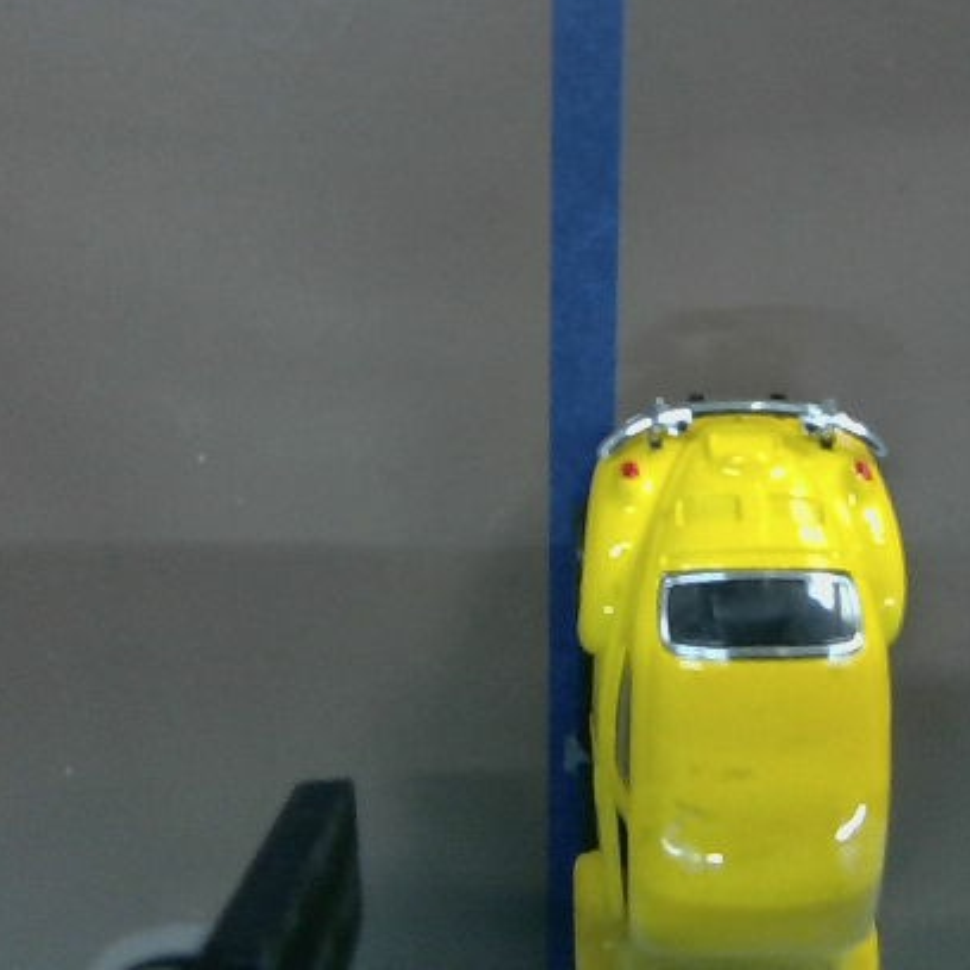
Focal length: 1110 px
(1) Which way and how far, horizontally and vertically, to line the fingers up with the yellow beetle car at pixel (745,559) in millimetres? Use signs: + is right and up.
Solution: [6, 40]
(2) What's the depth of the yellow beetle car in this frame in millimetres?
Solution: 137
